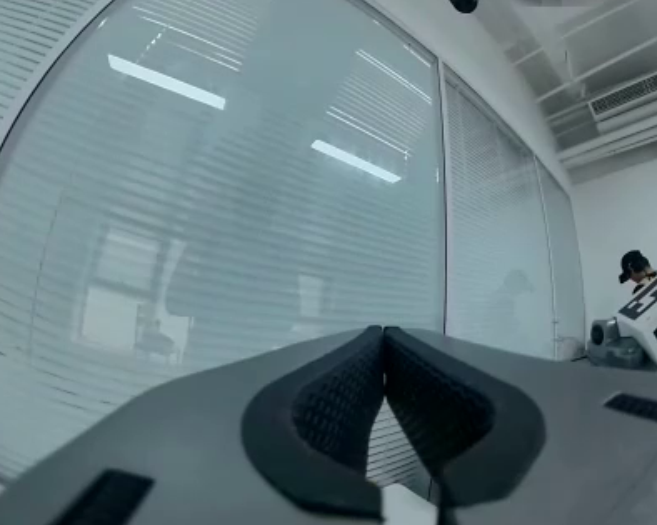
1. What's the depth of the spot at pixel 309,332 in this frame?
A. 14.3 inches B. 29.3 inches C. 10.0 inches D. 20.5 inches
D. 20.5 inches
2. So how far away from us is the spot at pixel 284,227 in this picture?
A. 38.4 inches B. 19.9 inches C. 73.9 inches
B. 19.9 inches
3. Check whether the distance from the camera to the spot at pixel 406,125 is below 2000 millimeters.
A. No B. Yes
B. Yes
